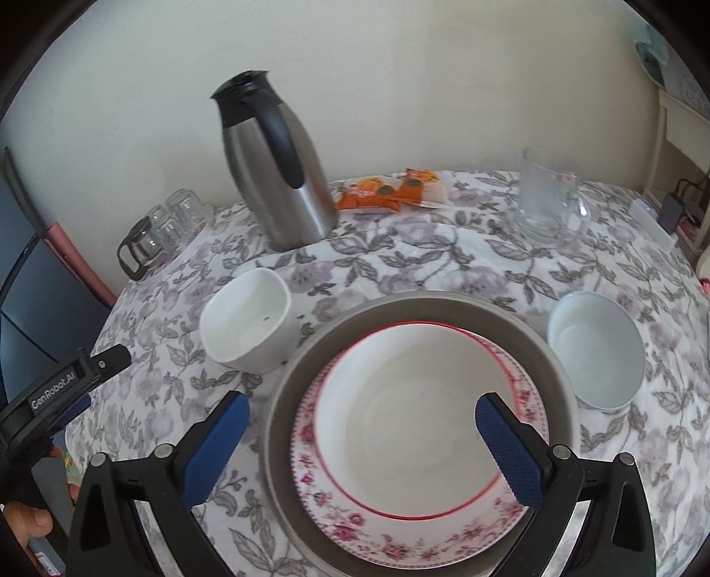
> Pick the farther one: the metal basin at [444, 306] or the floral plate at [400, 539].
A: the floral plate
B: the metal basin
B
> between point [269, 522] and point [496, 294] which is further from camera
A: point [496, 294]
B: point [269, 522]
A
> Where along the depth axis is point [448, 233], counting from the camera?
A: 1.629 meters
B: 0.328 meters
C: 0.954 meters
D: 0.559 meters
B
> please estimate depth for point [548, 428]
A: 0.097 meters
B: 0.142 meters
C: 0.208 meters
B
